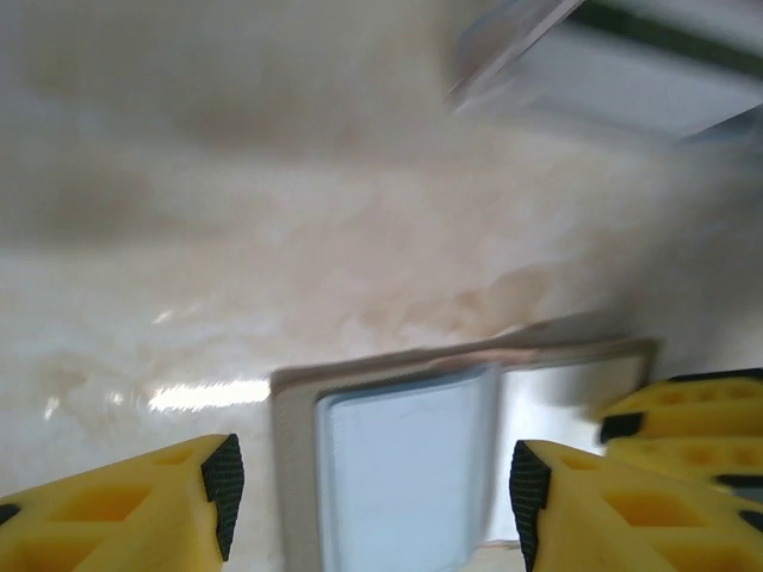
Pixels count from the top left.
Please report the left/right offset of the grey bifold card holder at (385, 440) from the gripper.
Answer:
For the grey bifold card holder: 0.003 metres right.
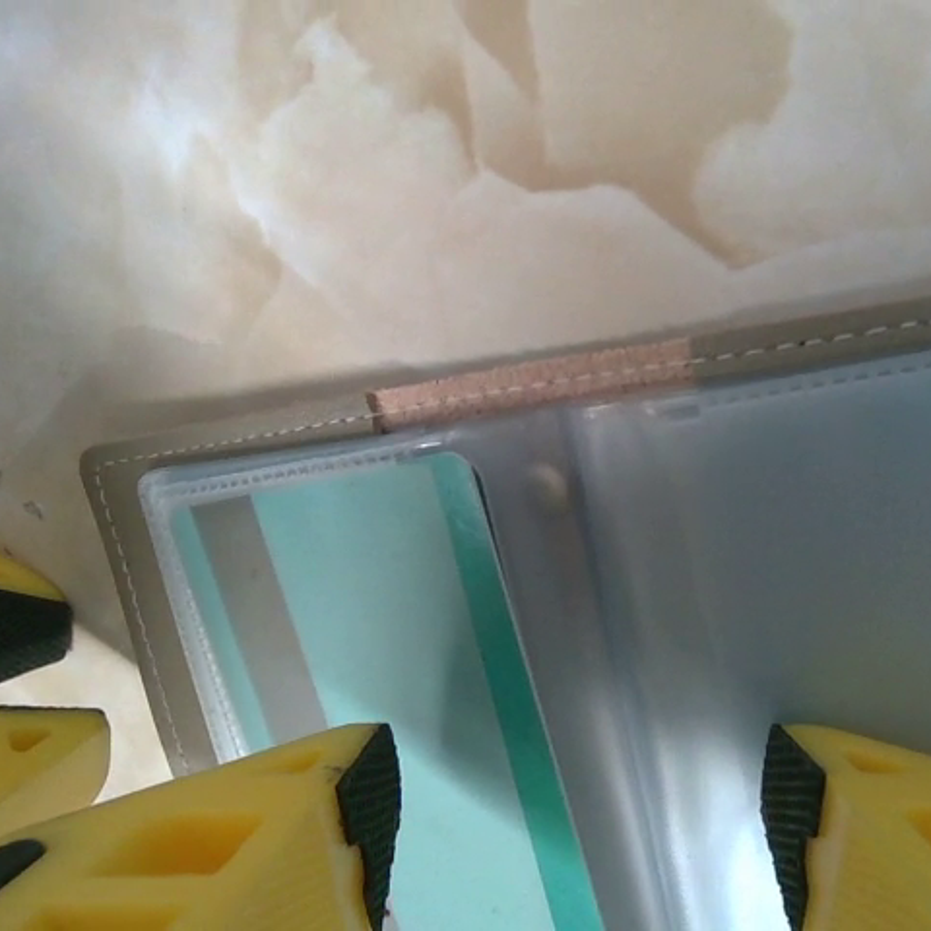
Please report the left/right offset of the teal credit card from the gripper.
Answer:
For the teal credit card: 0.034 metres left.
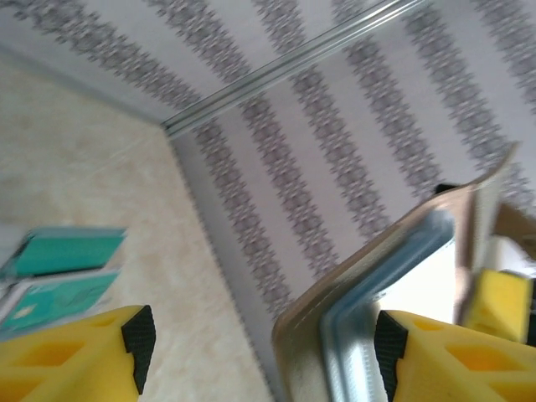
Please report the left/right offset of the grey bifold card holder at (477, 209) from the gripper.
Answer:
For the grey bifold card holder: 0.085 metres right.
